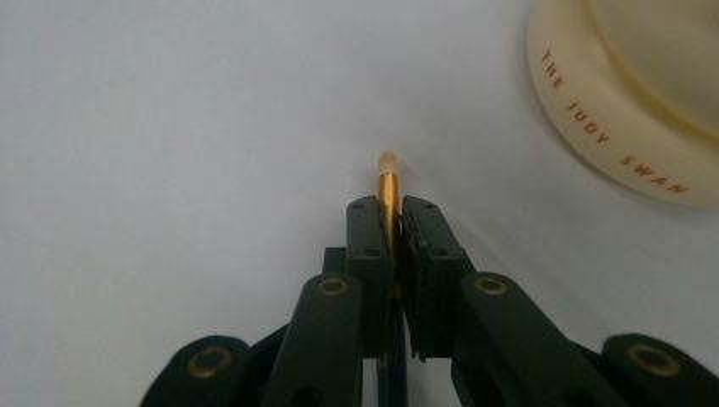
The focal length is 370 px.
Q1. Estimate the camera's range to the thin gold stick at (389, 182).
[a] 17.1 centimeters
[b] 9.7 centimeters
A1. [b]

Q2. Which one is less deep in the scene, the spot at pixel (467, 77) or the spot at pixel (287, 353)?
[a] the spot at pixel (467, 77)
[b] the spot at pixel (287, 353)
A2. [b]

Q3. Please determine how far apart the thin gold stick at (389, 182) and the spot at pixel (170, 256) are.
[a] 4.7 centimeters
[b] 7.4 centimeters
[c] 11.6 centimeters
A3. [b]

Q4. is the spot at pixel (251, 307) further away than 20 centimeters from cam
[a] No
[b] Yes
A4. [a]

